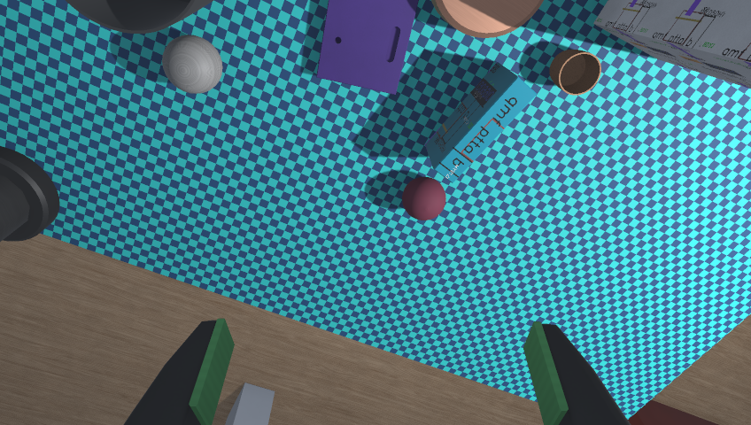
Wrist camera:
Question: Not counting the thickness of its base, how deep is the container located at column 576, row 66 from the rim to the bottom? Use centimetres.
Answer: 2.2

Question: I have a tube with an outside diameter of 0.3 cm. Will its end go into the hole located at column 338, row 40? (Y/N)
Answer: Y

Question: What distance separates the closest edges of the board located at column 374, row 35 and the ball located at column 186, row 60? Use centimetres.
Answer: 7.3

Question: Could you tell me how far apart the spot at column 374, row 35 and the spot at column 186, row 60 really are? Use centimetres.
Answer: 14.0

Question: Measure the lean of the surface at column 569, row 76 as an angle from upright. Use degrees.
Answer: 90

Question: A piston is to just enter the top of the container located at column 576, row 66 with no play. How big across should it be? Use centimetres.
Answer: 3.1

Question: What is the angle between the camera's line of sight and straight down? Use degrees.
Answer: 29

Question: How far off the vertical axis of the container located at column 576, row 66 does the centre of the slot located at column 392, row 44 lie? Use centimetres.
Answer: 14.8

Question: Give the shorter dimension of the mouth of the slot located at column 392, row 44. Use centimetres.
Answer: 0.7

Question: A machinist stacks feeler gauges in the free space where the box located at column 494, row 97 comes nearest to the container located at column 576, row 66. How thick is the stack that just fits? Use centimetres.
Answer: 2.7

